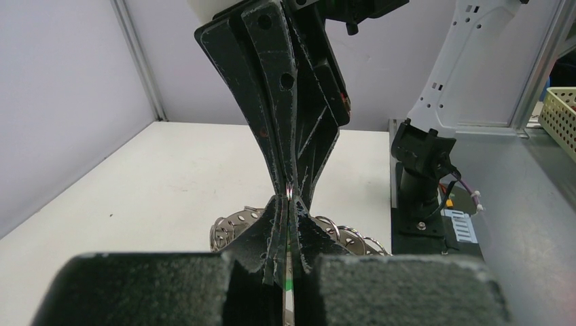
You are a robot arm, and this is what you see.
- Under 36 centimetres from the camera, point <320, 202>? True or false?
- False
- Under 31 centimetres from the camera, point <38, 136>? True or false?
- False
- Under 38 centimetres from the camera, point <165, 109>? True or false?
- False
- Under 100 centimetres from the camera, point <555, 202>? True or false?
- True
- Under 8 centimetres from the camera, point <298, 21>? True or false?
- False
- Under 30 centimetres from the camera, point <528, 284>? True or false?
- False
